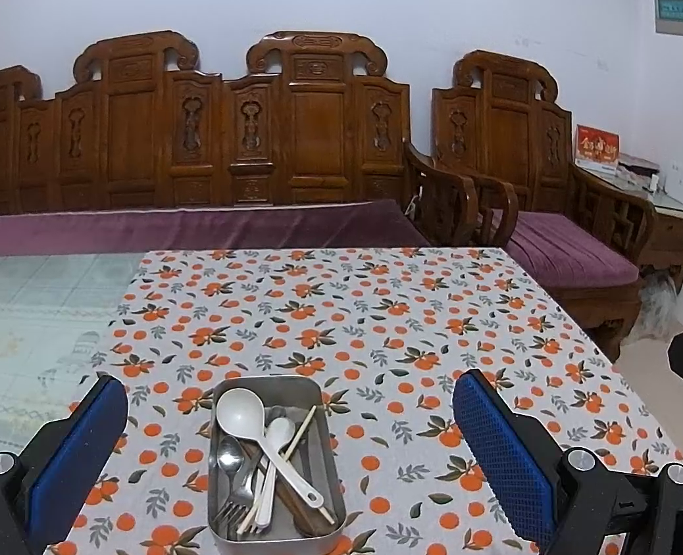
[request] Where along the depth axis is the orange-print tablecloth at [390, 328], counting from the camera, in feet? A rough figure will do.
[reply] 2 ft
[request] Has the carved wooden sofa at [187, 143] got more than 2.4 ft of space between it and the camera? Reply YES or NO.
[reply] YES
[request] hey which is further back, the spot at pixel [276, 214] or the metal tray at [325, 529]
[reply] the spot at pixel [276, 214]
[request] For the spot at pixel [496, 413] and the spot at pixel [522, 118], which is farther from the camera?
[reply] the spot at pixel [522, 118]
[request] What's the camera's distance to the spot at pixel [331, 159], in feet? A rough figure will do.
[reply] 5 ft
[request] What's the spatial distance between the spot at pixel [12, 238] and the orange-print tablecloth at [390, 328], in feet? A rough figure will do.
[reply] 4 ft
